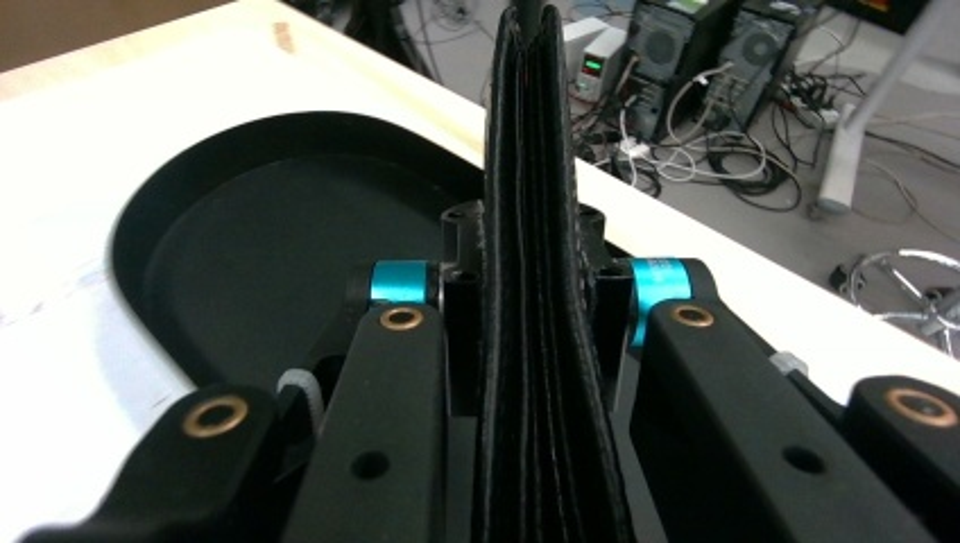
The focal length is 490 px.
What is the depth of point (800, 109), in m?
1.494
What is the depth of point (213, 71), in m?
0.354
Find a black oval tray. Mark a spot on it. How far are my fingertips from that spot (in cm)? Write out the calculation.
Where the fingertips would meet: at (518, 299), depth ≈ 11.2 cm
Black oval tray: at (309, 195), depth ≈ 26.6 cm
Forward = object depth - fingertip depth = 26.6 - 11.2 = 15.4 cm
Right of the fingertips ≈ -10.1 cm
Down from the fingertips ≈ -4.7 cm
Total distance = √(forward² + right² + down²) = √(15.4² + (-10.1)² + (-4.7)²) = 19.0 cm
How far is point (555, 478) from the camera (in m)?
0.072
